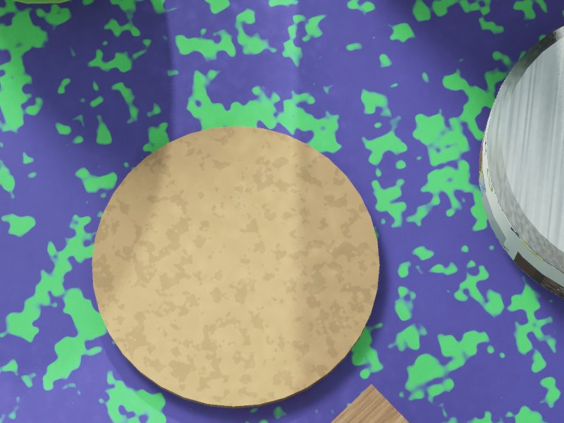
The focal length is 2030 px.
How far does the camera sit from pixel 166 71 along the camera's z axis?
2.064 ft

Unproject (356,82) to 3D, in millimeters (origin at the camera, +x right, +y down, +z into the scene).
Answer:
(23, -40, 628)

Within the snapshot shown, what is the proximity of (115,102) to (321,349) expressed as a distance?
10.1 cm

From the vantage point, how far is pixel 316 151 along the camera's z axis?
0.618 metres

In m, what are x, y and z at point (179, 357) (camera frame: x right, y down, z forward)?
(-0.030, 0.043, 0.603)

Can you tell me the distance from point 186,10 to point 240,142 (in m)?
0.048

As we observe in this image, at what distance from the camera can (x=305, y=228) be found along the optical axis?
24.11 inches

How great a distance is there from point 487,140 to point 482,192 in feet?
0.080

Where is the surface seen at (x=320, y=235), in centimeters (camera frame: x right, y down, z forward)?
(1.2, 0.7, 61.2)

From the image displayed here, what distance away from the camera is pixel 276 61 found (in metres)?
0.630

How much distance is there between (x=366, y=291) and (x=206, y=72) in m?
0.086

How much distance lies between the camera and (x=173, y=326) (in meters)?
0.605

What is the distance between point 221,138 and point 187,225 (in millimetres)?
29

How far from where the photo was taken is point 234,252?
611 mm

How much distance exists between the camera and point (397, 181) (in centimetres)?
62.0

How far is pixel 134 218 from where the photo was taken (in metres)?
0.613

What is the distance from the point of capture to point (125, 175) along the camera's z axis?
0.621 meters

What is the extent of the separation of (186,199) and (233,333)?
0.044m
